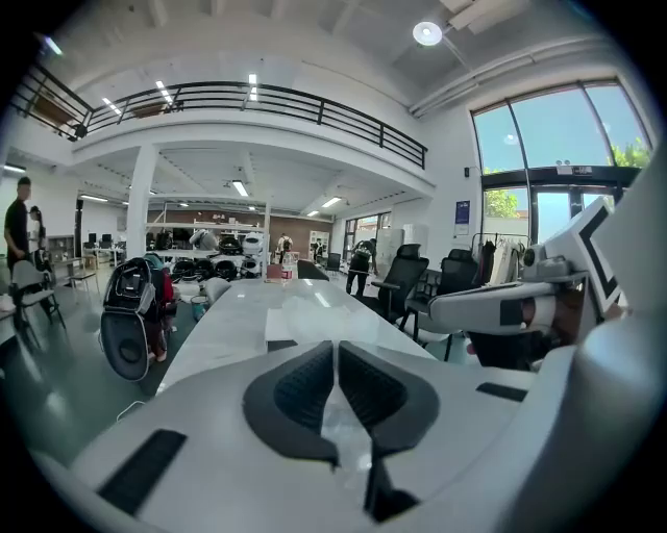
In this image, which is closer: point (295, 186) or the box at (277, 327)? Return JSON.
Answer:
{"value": "box at (277, 327)"}
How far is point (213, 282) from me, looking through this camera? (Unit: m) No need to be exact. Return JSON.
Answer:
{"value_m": 0.7}
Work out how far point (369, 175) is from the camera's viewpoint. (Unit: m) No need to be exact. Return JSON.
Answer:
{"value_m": 2.6}
